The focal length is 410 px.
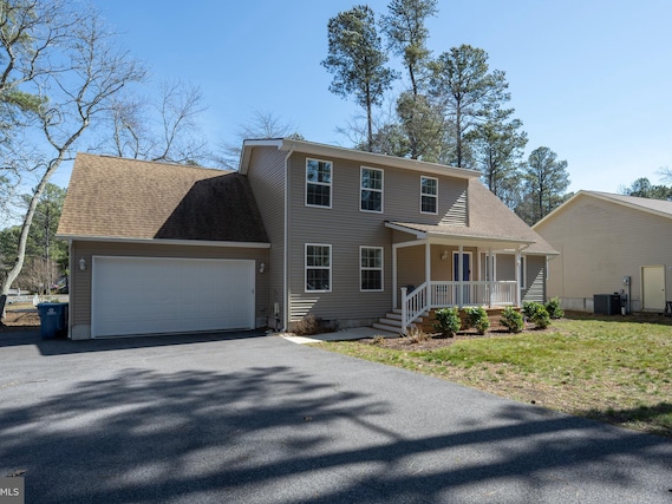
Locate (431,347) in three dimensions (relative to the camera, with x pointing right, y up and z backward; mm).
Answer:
(2170, -2179, -9384)

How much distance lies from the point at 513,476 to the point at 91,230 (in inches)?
425

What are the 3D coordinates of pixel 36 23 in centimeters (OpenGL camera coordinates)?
(-1040, 794, -1371)

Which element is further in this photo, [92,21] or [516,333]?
[92,21]

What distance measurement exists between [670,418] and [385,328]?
795cm

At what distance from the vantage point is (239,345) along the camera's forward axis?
9719 mm

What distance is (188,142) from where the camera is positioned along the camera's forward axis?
75.5 feet

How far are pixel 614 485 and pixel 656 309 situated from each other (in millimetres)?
19245

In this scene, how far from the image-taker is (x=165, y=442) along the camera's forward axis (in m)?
3.88

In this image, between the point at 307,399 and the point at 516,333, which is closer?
the point at 307,399

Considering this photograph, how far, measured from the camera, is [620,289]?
19548 mm

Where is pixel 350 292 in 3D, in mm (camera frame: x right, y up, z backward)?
(424, -1236, -12598)

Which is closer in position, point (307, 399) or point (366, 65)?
point (307, 399)

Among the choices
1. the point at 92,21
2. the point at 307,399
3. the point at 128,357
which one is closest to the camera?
the point at 307,399

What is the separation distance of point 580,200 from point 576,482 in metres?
21.9

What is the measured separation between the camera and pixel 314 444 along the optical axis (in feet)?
12.7

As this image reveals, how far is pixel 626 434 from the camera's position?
420cm

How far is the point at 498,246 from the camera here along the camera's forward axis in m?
14.1

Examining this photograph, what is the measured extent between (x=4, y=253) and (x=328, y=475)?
50.7 meters

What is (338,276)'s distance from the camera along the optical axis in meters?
12.4

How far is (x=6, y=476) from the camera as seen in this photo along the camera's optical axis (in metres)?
3.16

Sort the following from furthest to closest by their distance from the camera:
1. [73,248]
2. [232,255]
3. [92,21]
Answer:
1. [92,21]
2. [232,255]
3. [73,248]

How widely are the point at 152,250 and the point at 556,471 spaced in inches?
415
